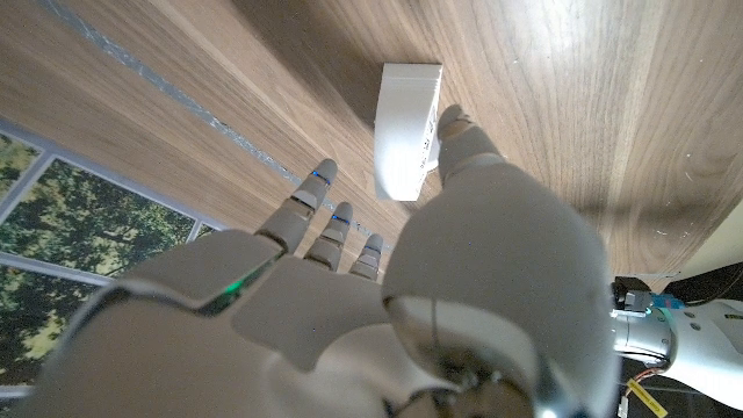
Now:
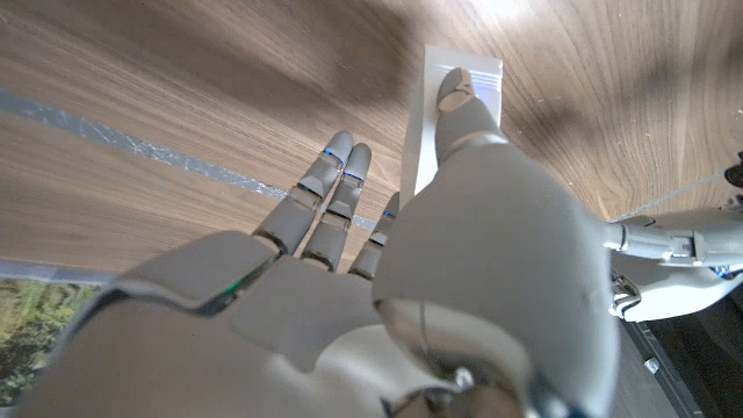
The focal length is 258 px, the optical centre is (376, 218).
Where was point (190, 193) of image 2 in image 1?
[142, 99]
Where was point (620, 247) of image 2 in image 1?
hidden
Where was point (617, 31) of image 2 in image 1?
[563, 122]
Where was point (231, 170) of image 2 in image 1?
[187, 94]
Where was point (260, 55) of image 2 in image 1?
[227, 1]
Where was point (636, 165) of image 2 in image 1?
hidden
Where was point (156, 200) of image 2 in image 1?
[104, 91]
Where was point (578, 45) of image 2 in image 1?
[528, 120]
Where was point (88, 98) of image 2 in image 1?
out of view
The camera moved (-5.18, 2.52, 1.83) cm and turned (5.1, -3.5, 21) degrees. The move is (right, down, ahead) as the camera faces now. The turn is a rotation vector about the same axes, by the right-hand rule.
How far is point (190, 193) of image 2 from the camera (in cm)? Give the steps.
Match in image 1: (142, 99)
Lens distortion: small, but non-square pixels can throw off triangulation
Depth by eye ≈ 26.7 cm
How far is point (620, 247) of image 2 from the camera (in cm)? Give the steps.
Match in image 1: hidden, so can't triangulate
Depth by eye ≈ 18.7 cm
